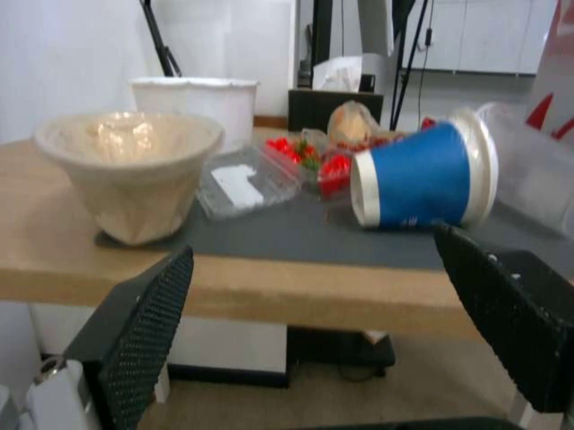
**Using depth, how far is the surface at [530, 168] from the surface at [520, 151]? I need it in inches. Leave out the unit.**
0.7

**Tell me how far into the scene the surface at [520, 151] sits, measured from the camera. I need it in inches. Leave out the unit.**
11.9

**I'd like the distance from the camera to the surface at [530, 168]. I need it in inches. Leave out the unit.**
11.5

